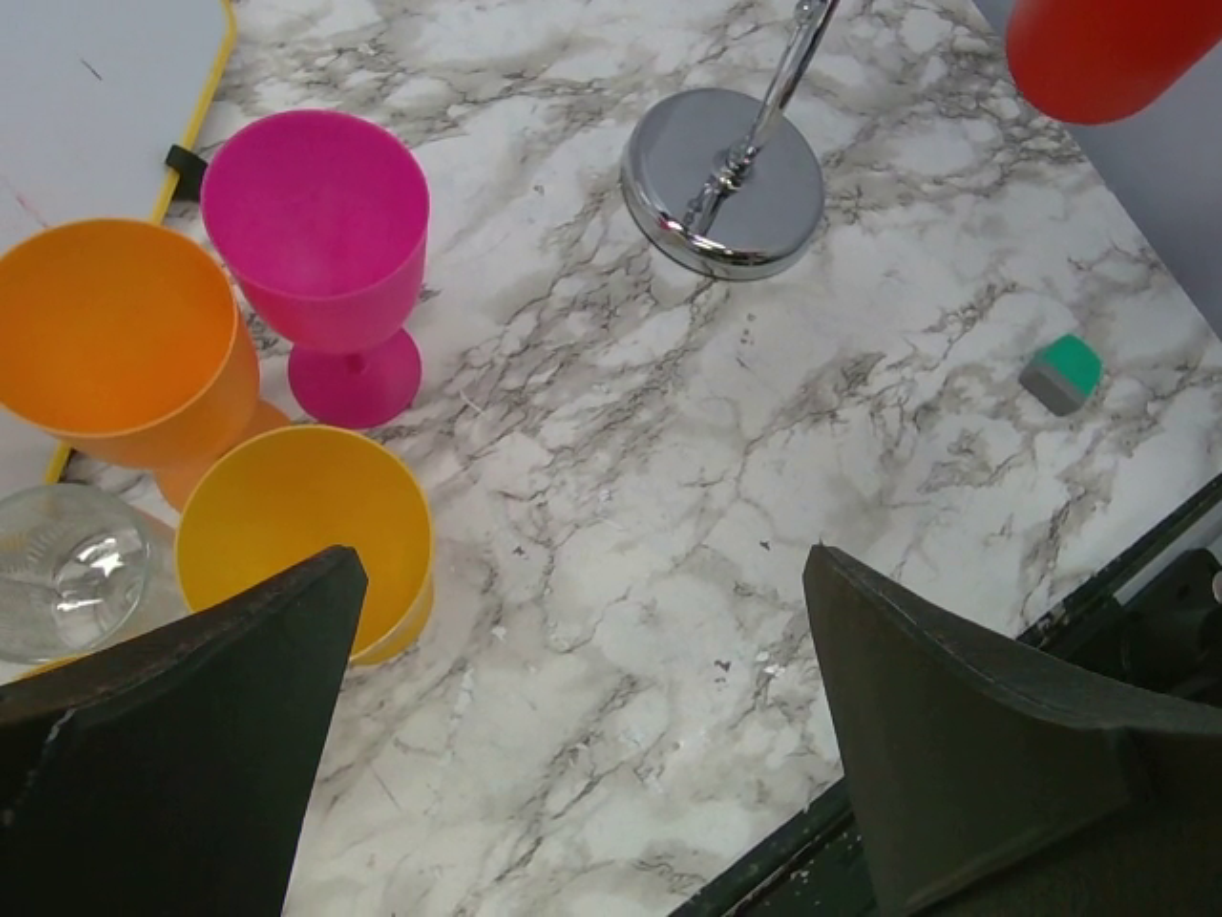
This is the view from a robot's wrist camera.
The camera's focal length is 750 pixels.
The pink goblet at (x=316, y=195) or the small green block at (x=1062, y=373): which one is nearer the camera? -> That's the pink goblet.
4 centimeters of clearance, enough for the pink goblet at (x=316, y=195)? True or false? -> false
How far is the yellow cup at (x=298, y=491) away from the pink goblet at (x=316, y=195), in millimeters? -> Somewhere around 133 millimeters.
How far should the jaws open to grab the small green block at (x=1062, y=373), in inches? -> My estimate is 1.8 inches.
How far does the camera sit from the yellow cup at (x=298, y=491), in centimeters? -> It's roughly 28.8 centimeters from the lens.
